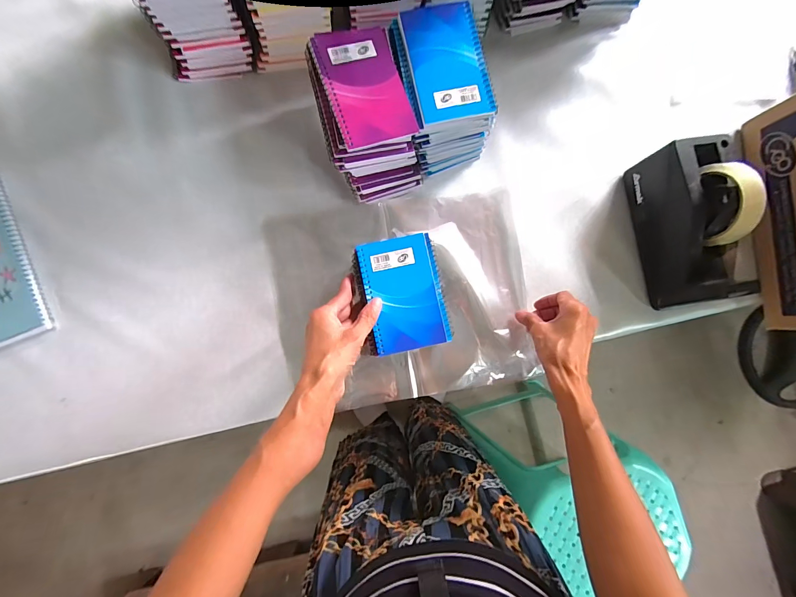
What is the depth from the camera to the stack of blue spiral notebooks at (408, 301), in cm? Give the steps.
Opposite edges: (381, 240), (407, 351)
True size across the line of sight ~ 13.9 cm
Size in the image = sqrt((407 - 381)**2 + (351 - 240)**2) = 114 px
Focal length ~ 350 px
Distance = focal length * true size / size in the image = 350 * 13.9 / 114 = 42.7 cm
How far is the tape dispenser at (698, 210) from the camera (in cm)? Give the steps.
Opposite edges: (677, 139), (705, 300)
True size across the line of sight ~ 20.7 cm
Size in the image = sqrt((705 - 677)**2 + (300 - 139)**2) = 163 px
Distance = focal length * true size / size in the image = 350 * 20.7 / 163 = 44.4 cm
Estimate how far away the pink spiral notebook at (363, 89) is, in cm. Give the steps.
Opposite edges: (342, 31), (382, 144)
True size across the line of sight ~ 13.0 cm
Size in the image = sqrt((382 - 342)**2 + (144 - 31)**2) = 120 px
Distance = focal length * true size / size in the image = 350 * 13.0 / 120 = 37.9 cm
